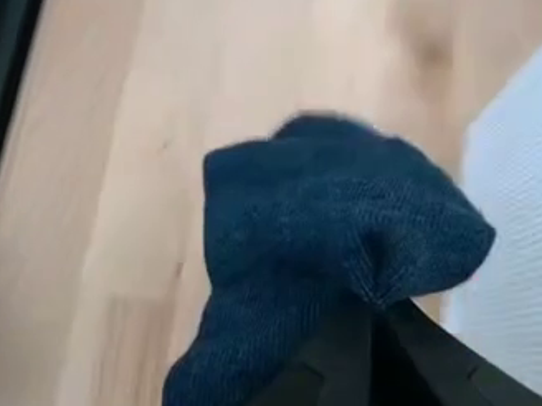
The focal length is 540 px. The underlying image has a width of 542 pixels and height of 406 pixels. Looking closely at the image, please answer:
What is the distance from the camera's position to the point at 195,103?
293 mm

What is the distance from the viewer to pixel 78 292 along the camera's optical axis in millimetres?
262

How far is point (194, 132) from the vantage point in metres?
0.289

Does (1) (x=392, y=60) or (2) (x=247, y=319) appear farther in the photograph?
(1) (x=392, y=60)

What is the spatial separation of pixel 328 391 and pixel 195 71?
0.256m

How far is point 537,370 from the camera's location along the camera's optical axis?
184 millimetres

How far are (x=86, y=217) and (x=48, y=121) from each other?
0.053 metres

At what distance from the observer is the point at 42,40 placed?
290mm

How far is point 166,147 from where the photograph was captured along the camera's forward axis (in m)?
0.285

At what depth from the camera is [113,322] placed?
26.1 cm

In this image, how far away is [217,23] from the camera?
0.306 meters

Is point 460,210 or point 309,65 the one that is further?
point 309,65

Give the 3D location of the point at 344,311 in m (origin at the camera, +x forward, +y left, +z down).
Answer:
(0.095, -0.013, 0.020)

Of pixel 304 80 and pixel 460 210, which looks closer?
pixel 460 210

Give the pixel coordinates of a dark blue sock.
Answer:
(329, 235)

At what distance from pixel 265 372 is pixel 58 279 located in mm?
194

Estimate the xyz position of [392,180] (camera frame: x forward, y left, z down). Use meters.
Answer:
(0.108, -0.025, -0.005)

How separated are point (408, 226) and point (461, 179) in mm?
218
